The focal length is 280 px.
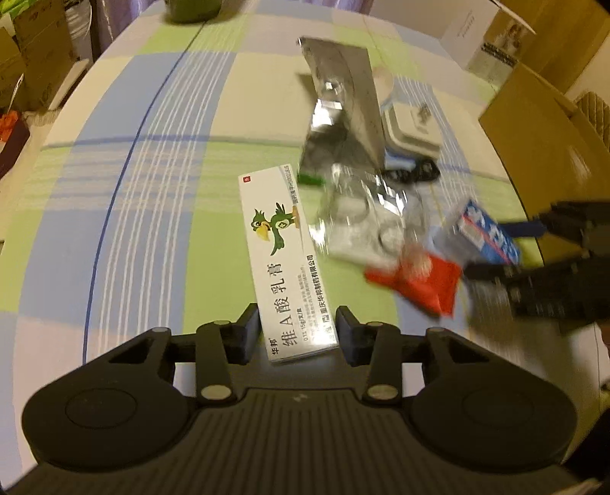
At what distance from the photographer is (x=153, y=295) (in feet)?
0.55

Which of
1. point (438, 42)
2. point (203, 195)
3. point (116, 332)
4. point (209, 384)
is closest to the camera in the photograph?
point (209, 384)

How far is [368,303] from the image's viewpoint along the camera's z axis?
0.20m

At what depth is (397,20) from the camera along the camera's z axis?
32.98 inches

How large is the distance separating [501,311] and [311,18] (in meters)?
0.53

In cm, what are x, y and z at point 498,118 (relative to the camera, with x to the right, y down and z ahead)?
(28.3, -18.0, 30.7)

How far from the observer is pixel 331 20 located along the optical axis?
1.333 ft

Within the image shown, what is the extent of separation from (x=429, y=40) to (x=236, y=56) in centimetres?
47.1

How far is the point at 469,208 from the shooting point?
0.21 metres

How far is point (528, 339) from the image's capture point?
0.20m

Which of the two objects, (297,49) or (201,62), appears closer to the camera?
(201,62)

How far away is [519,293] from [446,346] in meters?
0.11

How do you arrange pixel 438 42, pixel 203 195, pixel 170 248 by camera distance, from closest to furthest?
1. pixel 170 248
2. pixel 203 195
3. pixel 438 42

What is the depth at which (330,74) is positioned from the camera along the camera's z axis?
212mm

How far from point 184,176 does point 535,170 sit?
39.0cm

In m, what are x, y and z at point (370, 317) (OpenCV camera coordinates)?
(0.048, 0.051, 0.190)

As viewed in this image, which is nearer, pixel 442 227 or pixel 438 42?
pixel 442 227

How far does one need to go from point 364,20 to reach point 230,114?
438 mm

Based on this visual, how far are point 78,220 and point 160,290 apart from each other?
0.322 feet

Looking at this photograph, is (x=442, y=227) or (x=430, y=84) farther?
(x=430, y=84)

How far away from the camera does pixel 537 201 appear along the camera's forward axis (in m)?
0.26

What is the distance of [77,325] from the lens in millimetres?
145

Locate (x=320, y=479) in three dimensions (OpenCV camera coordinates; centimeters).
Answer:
(0.3, 4.0, 3.6)
